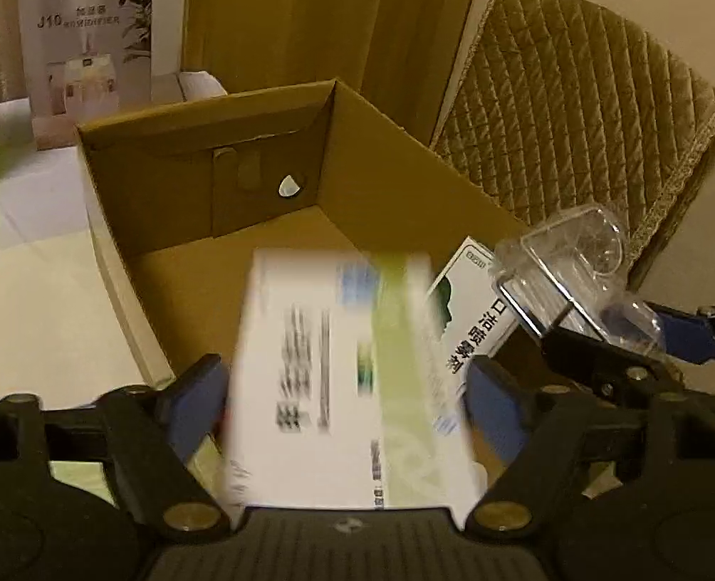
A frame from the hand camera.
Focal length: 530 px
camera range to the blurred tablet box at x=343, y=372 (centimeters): 14
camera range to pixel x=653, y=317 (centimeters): 19
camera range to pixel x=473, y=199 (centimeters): 33
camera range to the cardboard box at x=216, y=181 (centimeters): 40
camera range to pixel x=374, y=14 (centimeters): 74
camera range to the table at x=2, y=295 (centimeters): 35
